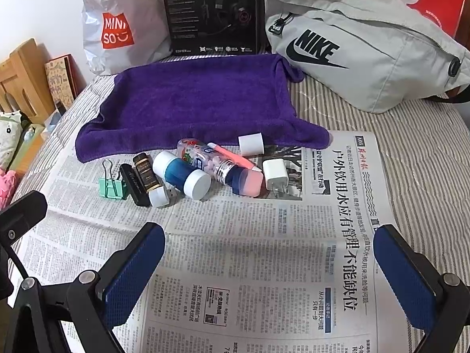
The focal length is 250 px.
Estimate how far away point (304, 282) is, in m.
0.223
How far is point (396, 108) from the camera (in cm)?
42.0
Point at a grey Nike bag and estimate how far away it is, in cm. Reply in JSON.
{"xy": [354, 36], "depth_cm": 35.1}
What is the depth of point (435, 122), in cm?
40.2
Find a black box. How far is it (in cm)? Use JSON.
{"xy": [214, 0], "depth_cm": 43.3}
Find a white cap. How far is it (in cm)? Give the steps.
Location: (199, 183)
Edges: (189, 197), (204, 172)
Size in the image = √((204 − 189)² + (197 − 172)²) = 29 px
Actual size ≈ 3.4 cm
Distance from the camera = focal length × actual size / size in the image = 250 × 3.4 / 29 = 29.3 cm
